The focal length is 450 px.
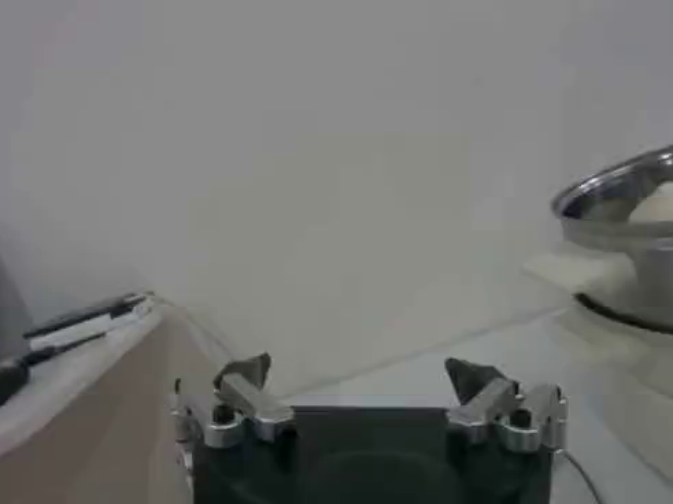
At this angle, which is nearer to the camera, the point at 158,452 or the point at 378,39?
the point at 378,39

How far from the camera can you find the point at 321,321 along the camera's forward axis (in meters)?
0.71

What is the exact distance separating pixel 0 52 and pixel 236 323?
52.0 centimetres

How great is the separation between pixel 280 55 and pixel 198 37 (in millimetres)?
117

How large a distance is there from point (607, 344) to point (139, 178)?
629 mm

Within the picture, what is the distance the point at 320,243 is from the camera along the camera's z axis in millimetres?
680

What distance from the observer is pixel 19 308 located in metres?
0.73

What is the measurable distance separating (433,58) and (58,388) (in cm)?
60.0

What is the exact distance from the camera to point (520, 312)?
686 millimetres

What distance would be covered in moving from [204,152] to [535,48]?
48.0cm

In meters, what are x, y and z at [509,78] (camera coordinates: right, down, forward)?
(0.236, -0.236, 0.613)

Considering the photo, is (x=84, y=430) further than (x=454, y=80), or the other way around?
(x=84, y=430)

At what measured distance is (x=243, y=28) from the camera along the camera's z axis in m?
0.62

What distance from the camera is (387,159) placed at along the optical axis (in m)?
0.65

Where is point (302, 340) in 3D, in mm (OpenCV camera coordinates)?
(-54, 140, 717)

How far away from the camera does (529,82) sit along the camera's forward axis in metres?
0.61

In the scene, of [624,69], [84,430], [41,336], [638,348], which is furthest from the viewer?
[84,430]

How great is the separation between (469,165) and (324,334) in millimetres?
336

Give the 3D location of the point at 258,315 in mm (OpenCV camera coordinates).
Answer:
(-123, 100, 712)

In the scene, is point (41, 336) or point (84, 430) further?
point (84, 430)

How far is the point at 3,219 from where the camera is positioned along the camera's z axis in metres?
0.70

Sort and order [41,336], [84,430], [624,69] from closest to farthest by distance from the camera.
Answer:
1. [624,69]
2. [41,336]
3. [84,430]

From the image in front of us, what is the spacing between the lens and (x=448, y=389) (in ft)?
1.93
